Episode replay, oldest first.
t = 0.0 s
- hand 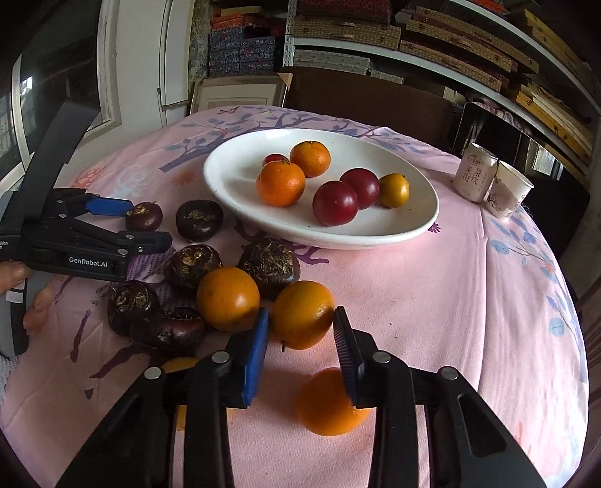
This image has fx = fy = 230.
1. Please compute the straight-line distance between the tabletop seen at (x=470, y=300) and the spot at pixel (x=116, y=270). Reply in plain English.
Around 0.275 metres, point to point.
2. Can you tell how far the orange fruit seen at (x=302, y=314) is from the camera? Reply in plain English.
Close to 0.112 metres.
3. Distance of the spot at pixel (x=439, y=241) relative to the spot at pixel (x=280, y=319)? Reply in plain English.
I'd say 0.192 metres.
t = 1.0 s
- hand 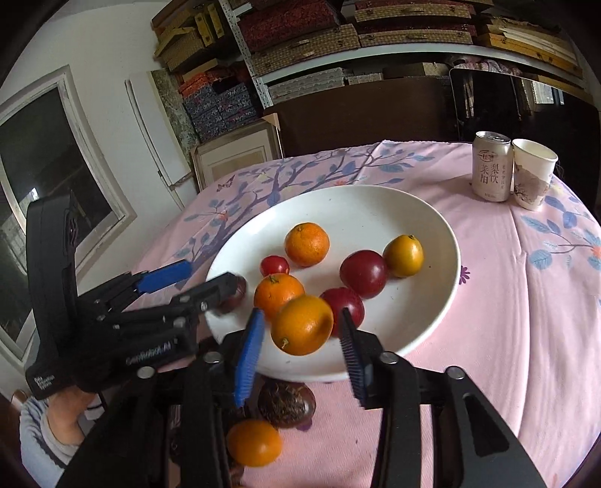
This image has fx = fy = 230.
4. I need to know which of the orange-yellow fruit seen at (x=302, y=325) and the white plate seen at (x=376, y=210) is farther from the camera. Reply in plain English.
The white plate is farther.
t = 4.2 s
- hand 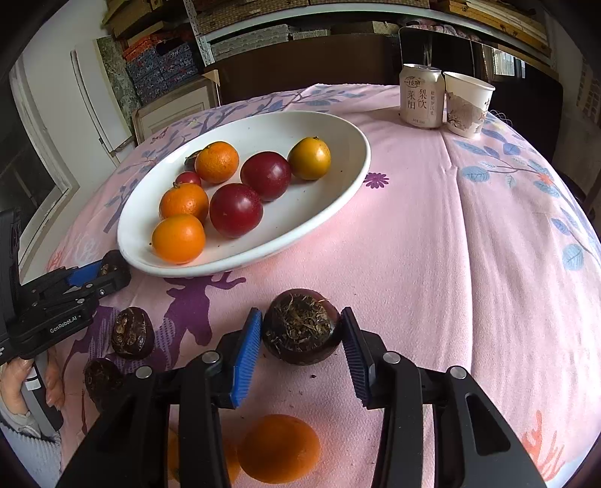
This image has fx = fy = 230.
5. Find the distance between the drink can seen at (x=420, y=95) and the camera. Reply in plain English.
0.215 metres, roughly.
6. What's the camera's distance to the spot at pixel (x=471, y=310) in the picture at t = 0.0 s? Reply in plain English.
It's roughly 0.155 metres from the lens.
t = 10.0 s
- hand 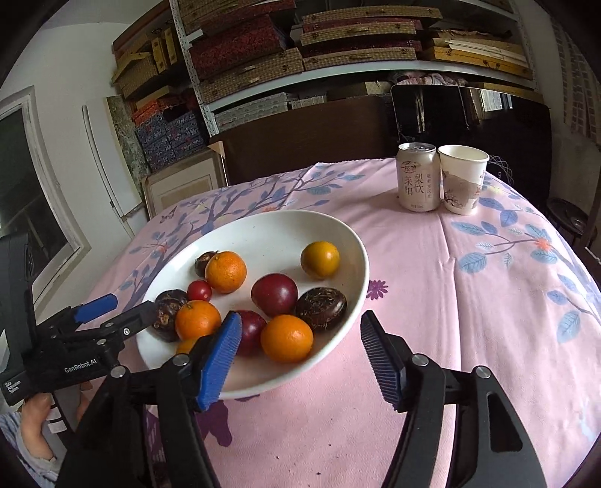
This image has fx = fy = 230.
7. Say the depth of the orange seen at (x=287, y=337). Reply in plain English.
Close to 0.149 metres.
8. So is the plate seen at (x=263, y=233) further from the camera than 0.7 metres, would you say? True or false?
False.
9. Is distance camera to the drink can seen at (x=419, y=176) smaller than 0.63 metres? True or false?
True.
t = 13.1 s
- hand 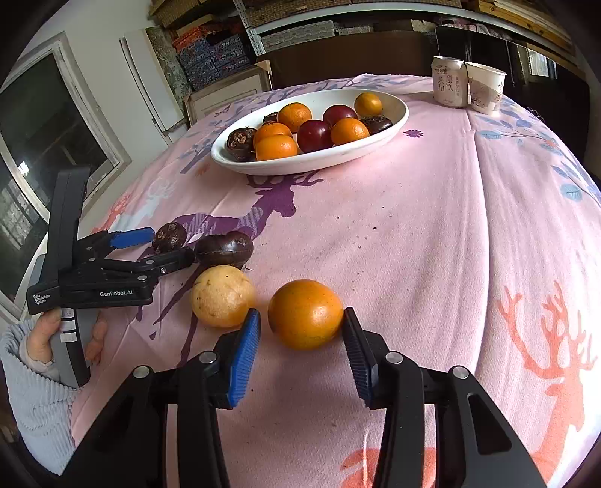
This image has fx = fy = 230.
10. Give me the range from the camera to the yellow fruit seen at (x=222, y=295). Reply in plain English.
That's 0.127 metres.
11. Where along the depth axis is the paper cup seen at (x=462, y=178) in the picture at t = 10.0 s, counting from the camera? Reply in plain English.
0.226 metres.
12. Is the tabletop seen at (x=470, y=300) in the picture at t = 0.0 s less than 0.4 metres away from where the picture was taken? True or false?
True.
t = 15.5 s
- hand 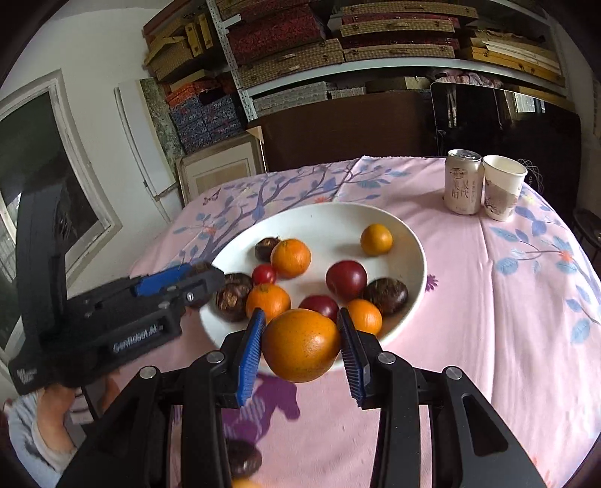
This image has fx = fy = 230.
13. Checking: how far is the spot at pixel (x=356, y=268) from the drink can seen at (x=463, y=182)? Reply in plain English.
approx 0.216 metres
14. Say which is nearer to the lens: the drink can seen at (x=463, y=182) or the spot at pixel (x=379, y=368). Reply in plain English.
The spot at pixel (x=379, y=368) is in front.
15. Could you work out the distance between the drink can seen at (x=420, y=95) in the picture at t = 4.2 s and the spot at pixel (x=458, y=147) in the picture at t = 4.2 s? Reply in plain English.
Estimated: 0.084 metres.
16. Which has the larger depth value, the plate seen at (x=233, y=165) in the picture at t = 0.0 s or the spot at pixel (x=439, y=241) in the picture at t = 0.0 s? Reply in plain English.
Looks like the plate seen at (x=233, y=165) in the picture at t = 0.0 s.
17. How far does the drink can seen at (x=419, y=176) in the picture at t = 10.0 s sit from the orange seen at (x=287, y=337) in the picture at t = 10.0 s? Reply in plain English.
It's about 0.253 metres.
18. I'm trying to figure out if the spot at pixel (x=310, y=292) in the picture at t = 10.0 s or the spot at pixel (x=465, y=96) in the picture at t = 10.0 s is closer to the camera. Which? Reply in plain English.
Pretty sure it's the spot at pixel (x=310, y=292) in the picture at t = 10.0 s.
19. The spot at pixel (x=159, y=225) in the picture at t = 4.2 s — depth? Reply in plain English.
Approximately 0.140 metres.
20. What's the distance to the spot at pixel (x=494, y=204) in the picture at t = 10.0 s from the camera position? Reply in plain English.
Around 0.245 metres.
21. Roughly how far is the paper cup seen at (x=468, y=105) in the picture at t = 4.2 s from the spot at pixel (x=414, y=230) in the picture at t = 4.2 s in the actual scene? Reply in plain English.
approx 0.212 metres
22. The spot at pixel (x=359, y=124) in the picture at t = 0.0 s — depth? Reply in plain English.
It's about 0.474 metres away.
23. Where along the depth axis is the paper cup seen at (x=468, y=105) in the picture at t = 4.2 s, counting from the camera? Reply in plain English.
About 0.184 metres.
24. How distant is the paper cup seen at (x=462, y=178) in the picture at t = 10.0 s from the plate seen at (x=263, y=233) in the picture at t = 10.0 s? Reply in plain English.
Around 0.278 metres.
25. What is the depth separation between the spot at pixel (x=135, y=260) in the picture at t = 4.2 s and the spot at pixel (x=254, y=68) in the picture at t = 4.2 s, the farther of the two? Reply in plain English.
Estimated 0.673 metres.
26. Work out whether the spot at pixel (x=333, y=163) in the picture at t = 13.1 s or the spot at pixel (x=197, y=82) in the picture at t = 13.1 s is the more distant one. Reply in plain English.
The spot at pixel (x=197, y=82) in the picture at t = 13.1 s is more distant.
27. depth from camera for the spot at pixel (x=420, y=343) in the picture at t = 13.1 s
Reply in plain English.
It's 0.104 metres away.
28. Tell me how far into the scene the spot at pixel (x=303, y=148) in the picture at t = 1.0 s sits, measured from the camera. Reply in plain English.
1.101 metres from the camera.
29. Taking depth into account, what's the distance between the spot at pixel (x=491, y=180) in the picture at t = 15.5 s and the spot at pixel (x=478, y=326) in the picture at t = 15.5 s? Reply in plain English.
That's roughly 0.208 metres.
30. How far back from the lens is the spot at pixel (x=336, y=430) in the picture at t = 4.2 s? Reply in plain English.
0.090 metres.
